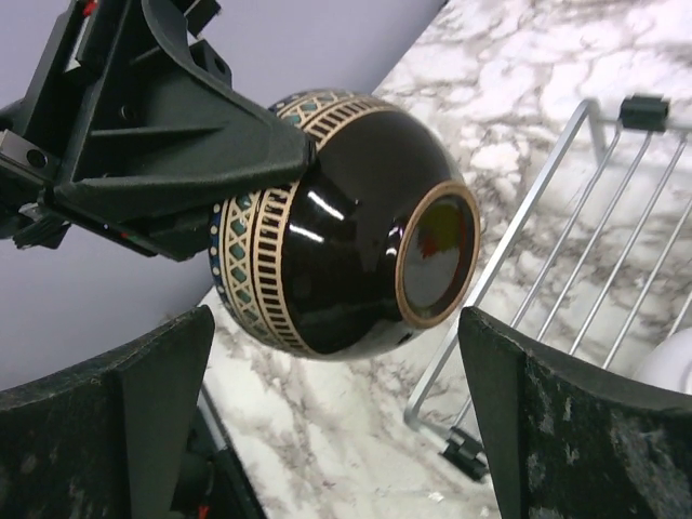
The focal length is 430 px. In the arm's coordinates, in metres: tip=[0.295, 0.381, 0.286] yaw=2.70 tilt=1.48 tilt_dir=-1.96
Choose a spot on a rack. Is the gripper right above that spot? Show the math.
Rack: at (642, 124)
Where the gripper would land: (332, 318)
Error right in the picture ≈ 0.157 m
Error up in the picture ≈ 0.199 m
Picture right, in the arm's axes = (cos(yaw), sin(yaw)) = (cos(2.70), sin(2.70)) = (-0.904, 0.427)
Picture up, in the arm's axes = (-sin(yaw), cos(yaw)) = (-0.427, -0.904)
Move = error right × picture right + error up × picture up = 0.157 × (-0.904, 0.427) + 0.199 × (-0.427, -0.904) = (-0.227, -0.113) m
Goal = tip + move = (0.295, 0.381) + (-0.227, -0.113) = (0.068, 0.268) m
Length of the move = √((-0.227)² + (-0.113)²) = 0.254 m
Lined up (within 0.02 m)? 0.254 ≥ 0.02, so no
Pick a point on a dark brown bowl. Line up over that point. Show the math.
Dark brown bowl: at (337, 264)
Where the gripper would land: (332, 318)
Error right in the picture ≈ 0.017 m
Error up in the picture ≈ 0.005 m
Picture right, in the arm's axes = (cos(yaw), sin(yaw)) = (cos(2.70), sin(2.70)) = (-0.904, 0.427)
Picture up, in the arm's axes = (-sin(yaw), cos(yaw)) = (-0.427, -0.904)
Move = error right × picture right + error up × picture up = 0.017 × (-0.904, 0.427) + 0.005 × (-0.427, -0.904) = (-0.018, 0.003) m
Goal = tip + move = (0.295, 0.381) + (-0.018, 0.003) = (0.277, 0.384) m
Length of the move = √((-0.018)² + 0.003²) = 0.018 m
Already lined up (within 0.02 m)? 0.018 < 0.02, so yes
